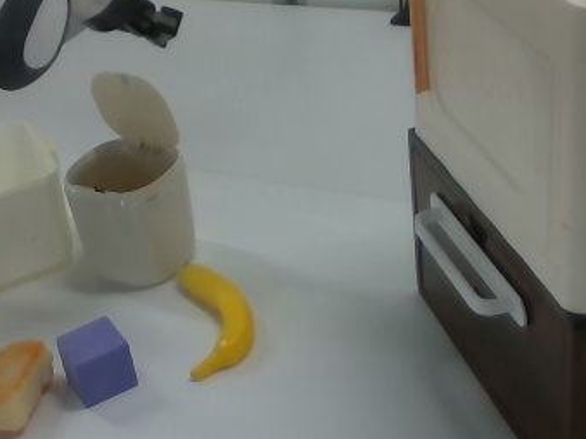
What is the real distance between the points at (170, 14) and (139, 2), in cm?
4.3
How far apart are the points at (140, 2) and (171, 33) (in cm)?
4.8
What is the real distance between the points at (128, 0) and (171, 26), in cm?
6.1
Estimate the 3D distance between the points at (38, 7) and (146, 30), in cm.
24.6
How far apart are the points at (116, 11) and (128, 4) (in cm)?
1.7
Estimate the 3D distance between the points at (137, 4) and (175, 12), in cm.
4.7
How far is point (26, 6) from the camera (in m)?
0.875
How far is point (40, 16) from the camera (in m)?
0.885
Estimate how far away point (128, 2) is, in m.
1.034
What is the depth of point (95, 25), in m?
1.038
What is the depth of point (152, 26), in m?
1.133
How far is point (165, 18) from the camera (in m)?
1.076
